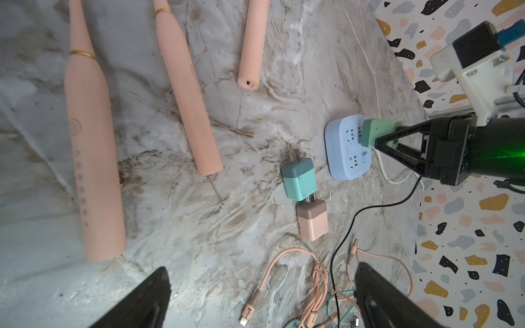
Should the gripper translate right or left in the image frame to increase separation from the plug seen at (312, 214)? left
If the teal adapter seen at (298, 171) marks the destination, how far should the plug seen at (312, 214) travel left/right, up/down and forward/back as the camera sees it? left by 2.3 centimetres, then up by 5.5 centimetres, then back by 1.7 centimetres
